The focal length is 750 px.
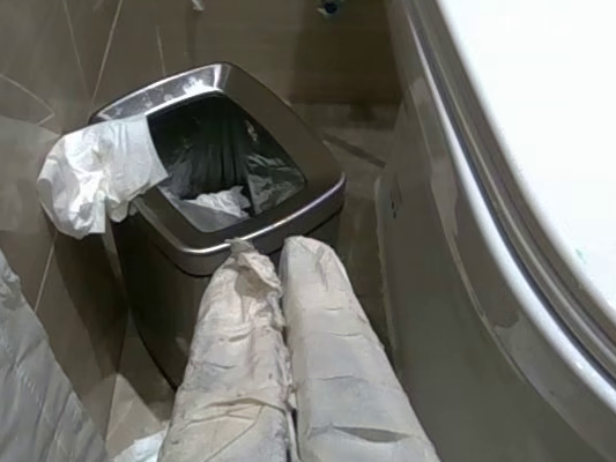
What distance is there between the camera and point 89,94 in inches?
29.51

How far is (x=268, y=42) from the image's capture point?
1124mm

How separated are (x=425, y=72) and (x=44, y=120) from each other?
30.2cm

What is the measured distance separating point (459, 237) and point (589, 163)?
0.306 feet

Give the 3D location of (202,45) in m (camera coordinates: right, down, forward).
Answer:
(-0.156, -0.270, 1.121)

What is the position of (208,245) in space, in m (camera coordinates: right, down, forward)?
(-0.081, 0.012, 0.610)

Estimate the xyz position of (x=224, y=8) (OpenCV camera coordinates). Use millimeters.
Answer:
(-119, -309, 1082)

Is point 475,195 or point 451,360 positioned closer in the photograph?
point 475,195

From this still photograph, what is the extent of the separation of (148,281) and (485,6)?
0.366 meters

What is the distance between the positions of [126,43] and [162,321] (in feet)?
1.216

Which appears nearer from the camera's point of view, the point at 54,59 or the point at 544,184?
the point at 544,184

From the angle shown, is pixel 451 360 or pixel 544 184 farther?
pixel 451 360

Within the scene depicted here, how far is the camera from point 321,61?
115.4 cm

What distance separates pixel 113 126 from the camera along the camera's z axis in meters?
0.658

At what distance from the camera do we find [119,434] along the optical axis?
808 mm

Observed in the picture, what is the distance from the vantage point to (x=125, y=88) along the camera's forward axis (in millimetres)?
918

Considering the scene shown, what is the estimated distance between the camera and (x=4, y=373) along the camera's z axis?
272 mm

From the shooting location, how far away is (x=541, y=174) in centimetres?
44.7

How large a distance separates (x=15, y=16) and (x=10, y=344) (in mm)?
342

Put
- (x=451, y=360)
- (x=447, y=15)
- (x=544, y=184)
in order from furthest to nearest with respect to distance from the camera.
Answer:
(x=451, y=360) → (x=447, y=15) → (x=544, y=184)

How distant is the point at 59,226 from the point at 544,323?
1.286ft

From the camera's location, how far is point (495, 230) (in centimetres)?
46.8

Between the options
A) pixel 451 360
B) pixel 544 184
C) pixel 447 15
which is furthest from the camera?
pixel 451 360
